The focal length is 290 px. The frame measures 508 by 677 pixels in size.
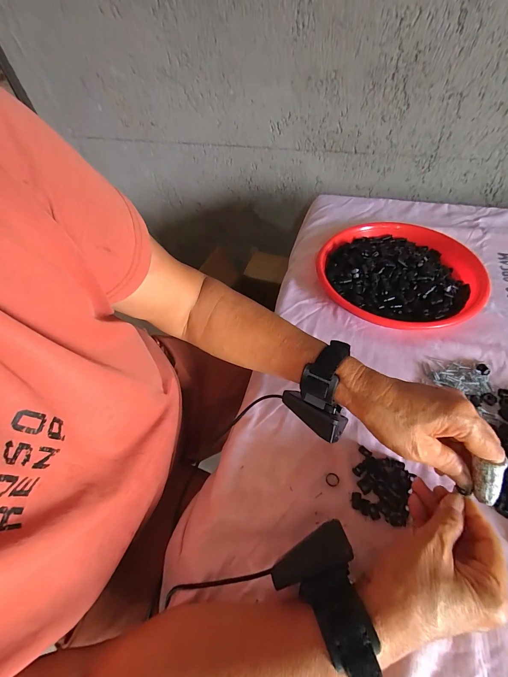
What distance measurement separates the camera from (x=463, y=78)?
1.995ft

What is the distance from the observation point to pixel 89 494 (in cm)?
23.8

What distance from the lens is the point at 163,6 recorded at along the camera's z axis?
65.1 centimetres

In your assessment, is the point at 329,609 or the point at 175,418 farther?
the point at 175,418

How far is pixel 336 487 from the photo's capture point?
31.5 cm

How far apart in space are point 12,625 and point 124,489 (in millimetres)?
96

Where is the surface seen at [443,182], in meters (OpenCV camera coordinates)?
(0.496, -0.410, 0.773)

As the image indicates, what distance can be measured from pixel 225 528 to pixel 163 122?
39.06 inches

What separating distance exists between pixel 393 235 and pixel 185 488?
0.563 meters

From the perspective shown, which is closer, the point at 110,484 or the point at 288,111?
the point at 110,484

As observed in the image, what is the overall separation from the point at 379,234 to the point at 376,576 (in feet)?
1.730

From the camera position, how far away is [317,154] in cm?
79.6

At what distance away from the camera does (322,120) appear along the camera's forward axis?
730mm

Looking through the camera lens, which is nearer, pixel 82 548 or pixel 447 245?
pixel 82 548

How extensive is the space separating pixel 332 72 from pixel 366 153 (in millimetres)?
197

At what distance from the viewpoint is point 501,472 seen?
9.21 inches

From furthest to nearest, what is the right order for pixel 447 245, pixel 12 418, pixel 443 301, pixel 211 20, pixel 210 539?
pixel 211 20
pixel 447 245
pixel 443 301
pixel 210 539
pixel 12 418

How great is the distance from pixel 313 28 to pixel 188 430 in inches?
32.89

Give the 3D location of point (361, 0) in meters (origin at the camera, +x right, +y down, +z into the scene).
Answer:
(0.200, -0.633, 0.552)

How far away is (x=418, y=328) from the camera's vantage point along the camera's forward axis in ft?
1.352

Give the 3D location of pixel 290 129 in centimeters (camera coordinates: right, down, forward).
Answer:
(9.4, -54.0, 76.1)

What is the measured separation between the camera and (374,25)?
587 millimetres

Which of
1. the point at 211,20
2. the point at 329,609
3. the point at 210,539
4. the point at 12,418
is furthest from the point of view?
the point at 211,20
